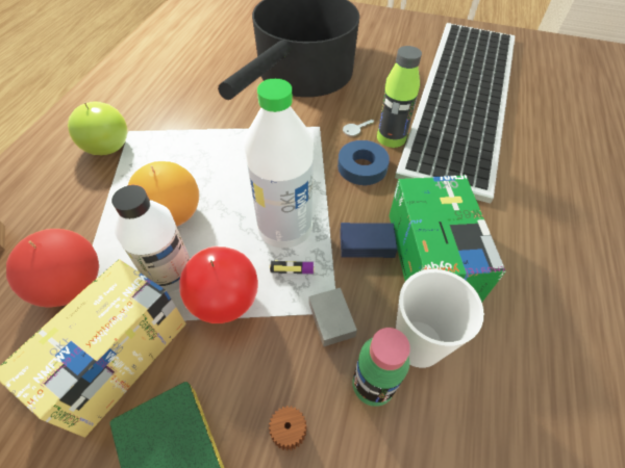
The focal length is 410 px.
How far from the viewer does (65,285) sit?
0.407m

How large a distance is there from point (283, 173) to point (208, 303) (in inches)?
5.61

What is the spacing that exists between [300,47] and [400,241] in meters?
0.331

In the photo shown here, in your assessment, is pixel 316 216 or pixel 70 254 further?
pixel 316 216

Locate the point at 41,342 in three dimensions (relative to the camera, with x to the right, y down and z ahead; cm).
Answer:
(-22.6, 9.1, 34.6)

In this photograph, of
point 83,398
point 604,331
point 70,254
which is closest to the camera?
point 83,398

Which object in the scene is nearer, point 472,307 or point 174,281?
point 472,307

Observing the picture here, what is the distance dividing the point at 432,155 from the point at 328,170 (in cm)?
14.8

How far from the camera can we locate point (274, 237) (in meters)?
0.480

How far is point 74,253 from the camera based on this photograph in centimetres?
41.4

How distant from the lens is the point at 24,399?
319 millimetres

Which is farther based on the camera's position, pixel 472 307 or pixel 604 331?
pixel 604 331

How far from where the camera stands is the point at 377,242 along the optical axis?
47.8cm

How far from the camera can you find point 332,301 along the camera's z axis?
0.436 metres

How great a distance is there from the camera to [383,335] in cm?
32.5

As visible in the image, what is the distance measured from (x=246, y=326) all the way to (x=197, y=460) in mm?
134

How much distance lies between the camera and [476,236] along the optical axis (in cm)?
42.2

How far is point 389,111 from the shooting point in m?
0.557

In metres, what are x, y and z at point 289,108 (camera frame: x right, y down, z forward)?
(-0.021, -0.113, 0.365)

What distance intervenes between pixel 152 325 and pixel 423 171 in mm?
383

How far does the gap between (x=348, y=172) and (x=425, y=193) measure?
5.01 inches

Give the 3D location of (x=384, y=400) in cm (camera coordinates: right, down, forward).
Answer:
(6.7, 15.5, 38.0)

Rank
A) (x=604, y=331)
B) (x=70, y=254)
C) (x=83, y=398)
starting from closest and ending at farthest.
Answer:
(x=83, y=398) < (x=70, y=254) < (x=604, y=331)
